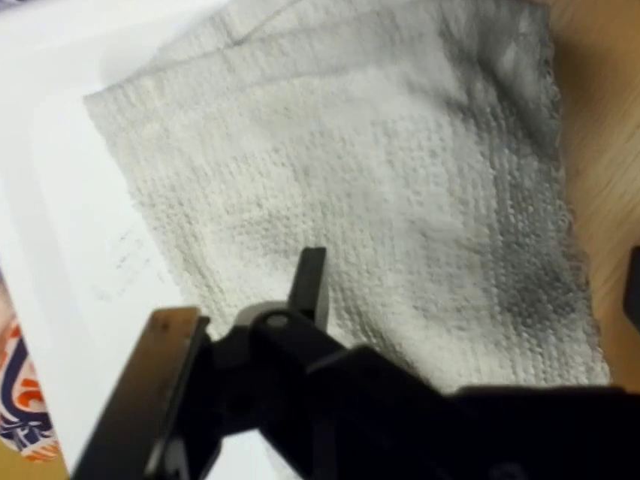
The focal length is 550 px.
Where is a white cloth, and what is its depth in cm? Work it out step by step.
Location: (337, 124)
Edges: (142, 213), (558, 143)
Size in pixels = √((558 - 142)² + (213 - 143)²) = 422 px
Real size ≈ 18.4 cm
Depth = focal length · real size / size in pixels = 550 · 18.4 / 422 = 24.0 cm
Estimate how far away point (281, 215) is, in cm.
23.6
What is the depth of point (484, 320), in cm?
21.9
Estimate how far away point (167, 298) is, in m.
0.28
